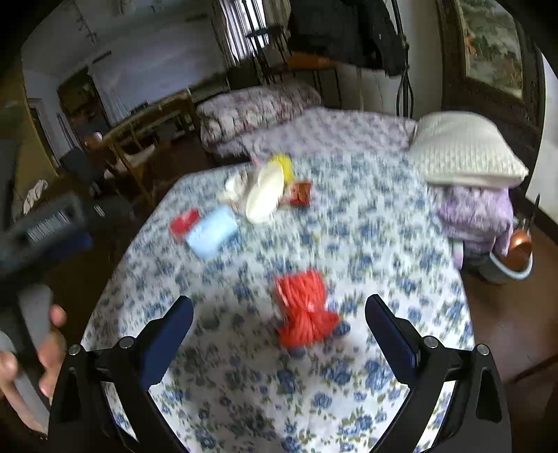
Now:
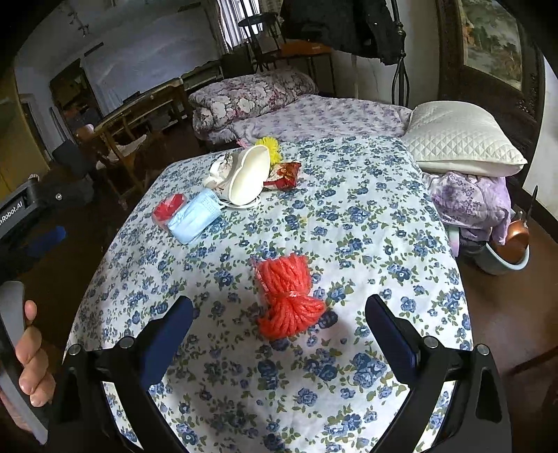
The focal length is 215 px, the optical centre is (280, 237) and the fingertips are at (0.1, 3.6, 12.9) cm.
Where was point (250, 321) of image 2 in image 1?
[269, 332]
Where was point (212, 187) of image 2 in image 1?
[229, 203]
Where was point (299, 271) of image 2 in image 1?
[316, 286]
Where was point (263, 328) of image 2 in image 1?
[283, 338]
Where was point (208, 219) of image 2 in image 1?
[224, 235]
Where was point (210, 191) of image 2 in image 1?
[226, 208]
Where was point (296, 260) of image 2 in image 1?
[313, 276]
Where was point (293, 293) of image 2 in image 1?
[310, 306]
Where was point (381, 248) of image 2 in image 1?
[390, 263]
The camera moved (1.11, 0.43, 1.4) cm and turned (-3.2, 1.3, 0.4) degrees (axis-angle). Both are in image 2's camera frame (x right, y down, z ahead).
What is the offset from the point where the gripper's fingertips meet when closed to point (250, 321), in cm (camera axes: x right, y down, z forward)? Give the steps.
Match in image 1: (269, 332)
Lens distortion: small
Without the rotation = (269, 332) rotated by (3.2, -1.3, -0.4) degrees = (265, 318)
Disparity in x = 265 - 250 = 15 px
Pixels from centre = 265 - 280 = -15 px
Depth = (focal length · move right - pixels from centre · move ahead) / disparity = (215 · 1.11 - (-15) · 1.4) / 15 = (238.65 - (-21)) / 15 = 259.65 / 15 = 17.3 cm
Right of the camera ≈ -2.5 cm
Down from the camera ≈ 7.1 cm
From the fingertips = (right, down, depth) - fingertips = (-2.5, 7.1, 17.3) - (0.1, 3.6, 12.9) = (-2.6, 3.5, 4.4) cm
If I closed now, would that point be between the fingertips? no
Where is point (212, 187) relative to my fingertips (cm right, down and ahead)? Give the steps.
Match in image 1: (229, 203)
Lens distortion: too large to triangulate
Depth ≈ 28.0 cm
Right of the camera ≈ -9.3 cm
Down from the camera ≈ -6.9 cm
From the fingertips = (right, down, depth) - fingertips = (-9.3, -6.9, 28.0) - (0.1, 3.6, 12.9) = (-9.4, -10.5, 15.1) cm
If I closed now, would that point be between the fingertips? no
